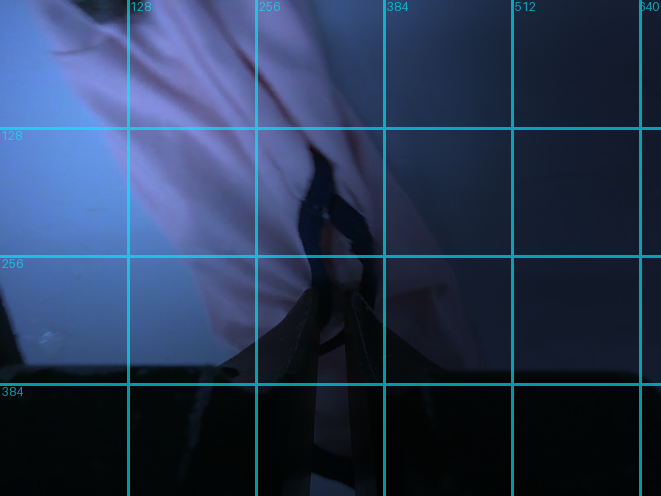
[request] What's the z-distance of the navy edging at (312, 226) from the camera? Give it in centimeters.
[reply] About 13.5cm
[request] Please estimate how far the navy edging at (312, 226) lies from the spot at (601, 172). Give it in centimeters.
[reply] About 10.2cm
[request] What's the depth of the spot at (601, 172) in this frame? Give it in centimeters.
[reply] About 13.9cm
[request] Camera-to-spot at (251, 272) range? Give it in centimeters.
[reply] About 14.5cm
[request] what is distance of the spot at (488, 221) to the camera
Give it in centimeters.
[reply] About 14.7cm
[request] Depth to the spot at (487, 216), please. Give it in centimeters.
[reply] About 14.7cm
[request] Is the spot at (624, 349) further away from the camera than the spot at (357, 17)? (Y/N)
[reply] Y
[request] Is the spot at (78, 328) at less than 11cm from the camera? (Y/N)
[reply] N
